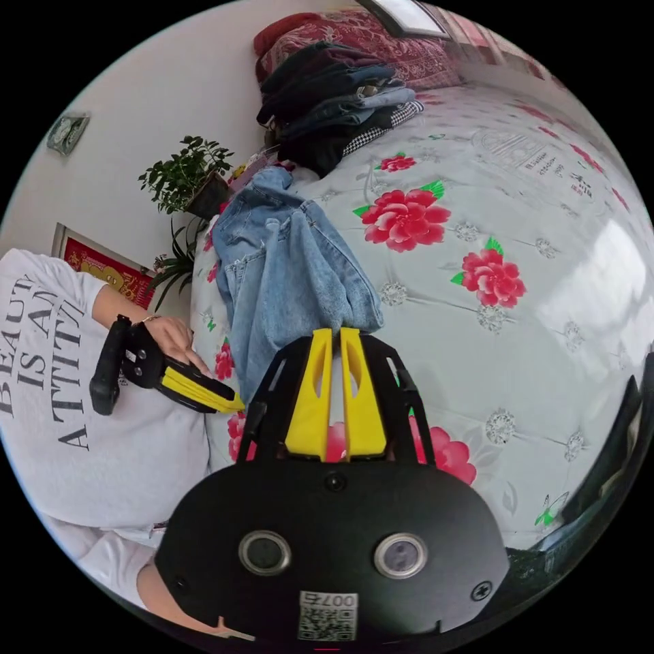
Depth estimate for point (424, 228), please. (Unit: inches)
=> I'd say 8.9 in.
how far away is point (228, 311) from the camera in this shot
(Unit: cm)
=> The depth is 39.2 cm.
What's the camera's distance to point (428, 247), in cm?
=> I'd say 21.7 cm.
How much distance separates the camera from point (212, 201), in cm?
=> It's roughly 65.3 cm from the lens.
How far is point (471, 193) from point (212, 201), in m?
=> About 0.951 m.
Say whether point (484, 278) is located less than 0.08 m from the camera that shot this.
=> No.
